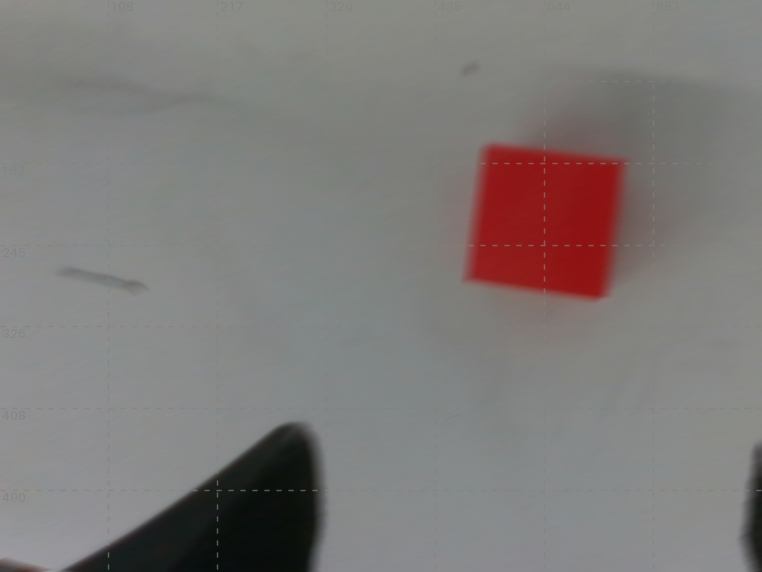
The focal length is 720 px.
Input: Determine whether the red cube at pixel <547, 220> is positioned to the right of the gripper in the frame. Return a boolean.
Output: true
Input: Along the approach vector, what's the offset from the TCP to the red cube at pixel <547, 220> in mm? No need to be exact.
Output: about 142 millimetres
